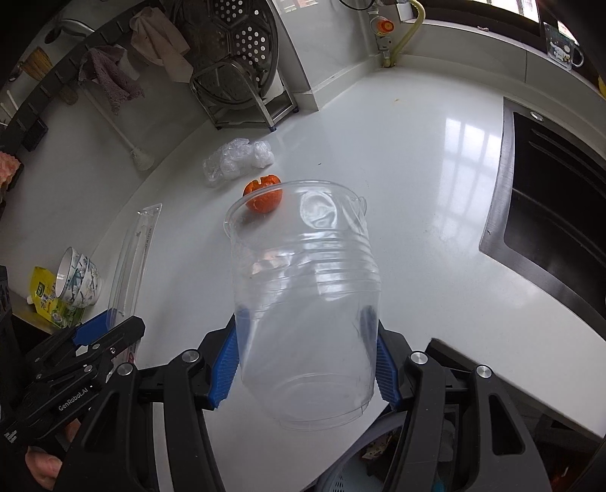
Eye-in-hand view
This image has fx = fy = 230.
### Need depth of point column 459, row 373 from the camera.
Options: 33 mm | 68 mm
68 mm

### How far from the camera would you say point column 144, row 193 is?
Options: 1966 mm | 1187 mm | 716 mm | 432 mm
432 mm

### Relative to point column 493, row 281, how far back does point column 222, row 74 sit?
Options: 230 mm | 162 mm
162 mm

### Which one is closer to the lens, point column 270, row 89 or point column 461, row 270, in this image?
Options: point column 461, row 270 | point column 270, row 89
point column 461, row 270

